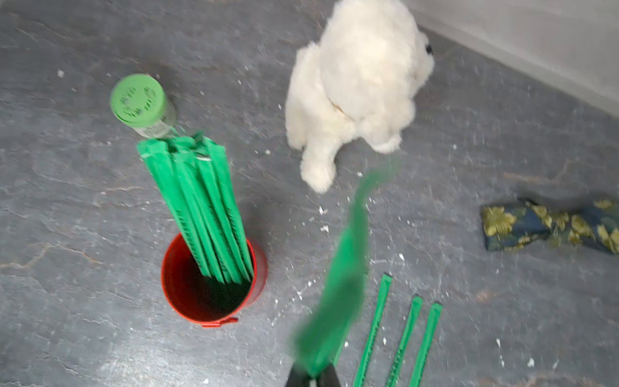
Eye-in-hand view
Input: please estimate depth for the red can at (207, 292)
Output: 39.0 cm.
Input: i need the depth for the white plush dog at (355, 72)
Output: Approximately 27.6 cm.
Input: The point at (95, 253) from the red can at (207, 292), distance?
Output: They're about 16.7 cm apart.
